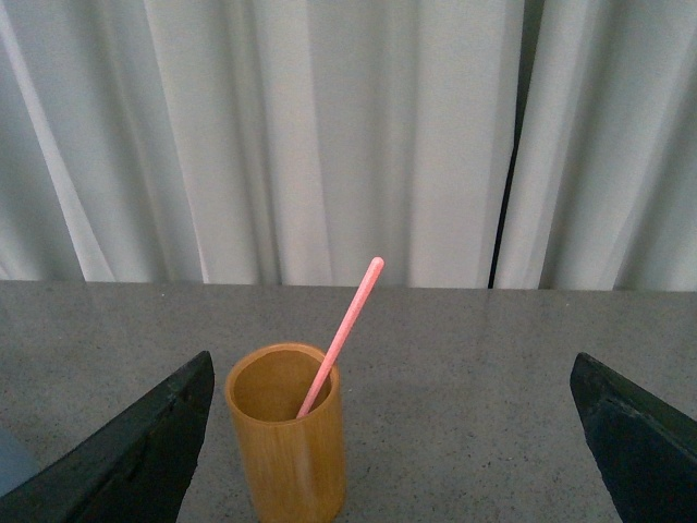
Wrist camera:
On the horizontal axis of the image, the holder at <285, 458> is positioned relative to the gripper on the left.
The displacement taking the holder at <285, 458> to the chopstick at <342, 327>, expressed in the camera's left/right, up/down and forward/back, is 3.8 cm right, 8.5 cm up and 1.9 cm forward.
